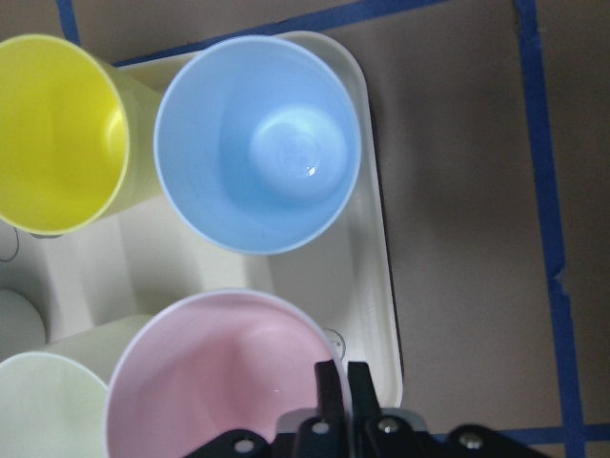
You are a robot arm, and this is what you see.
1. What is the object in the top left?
It is a yellow plastic cup.
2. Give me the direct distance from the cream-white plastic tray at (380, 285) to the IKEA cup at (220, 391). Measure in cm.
Roughly 10 centimeters.
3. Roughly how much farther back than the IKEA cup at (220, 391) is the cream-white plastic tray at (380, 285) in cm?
Roughly 3 centimeters.
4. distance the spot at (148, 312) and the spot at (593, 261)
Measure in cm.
Roughly 25 centimeters.
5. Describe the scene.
Several plastic cups in different colors, including yellow, light blue, pink and pale green, sit on or above a white tray. The tray is on a brown surface marked with strips of blue tape. A dark gripper is at the bottom of the view, at the rim of the pink cup.
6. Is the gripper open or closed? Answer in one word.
Closed
